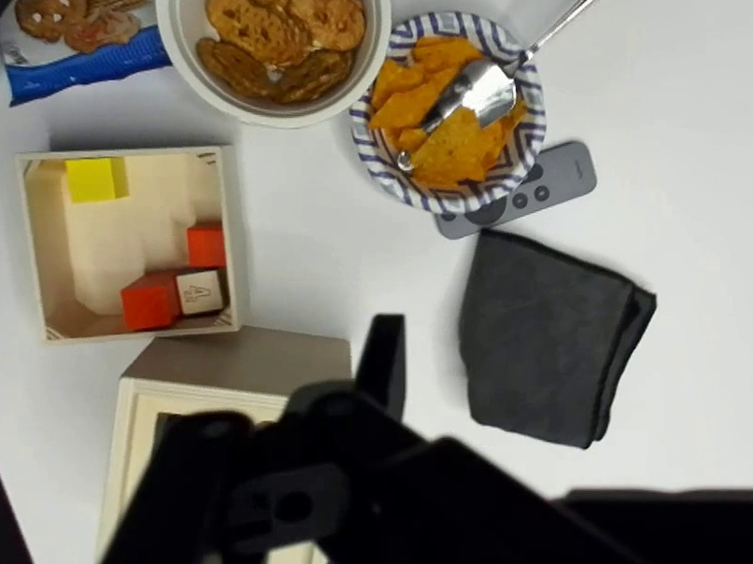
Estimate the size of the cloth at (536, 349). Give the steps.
True span ≈ 15.6 cm
Endpoints: (505, 431), (573, 256)
Span in pixels = √((573 − 505)² + (431 − 256)²) = 188 px
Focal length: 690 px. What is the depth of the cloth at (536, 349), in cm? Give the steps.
Depth = focal length × true span / span in pixels = 690 × 15.6 / 188 = 57.3 cm
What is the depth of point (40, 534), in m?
0.560
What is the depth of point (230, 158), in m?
0.505
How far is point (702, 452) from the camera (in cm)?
64.9
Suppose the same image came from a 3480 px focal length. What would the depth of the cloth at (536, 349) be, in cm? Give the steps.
Depth = focal length × true span / span in pixels = 3480 × 15.6 / 188 = 288.8 cm
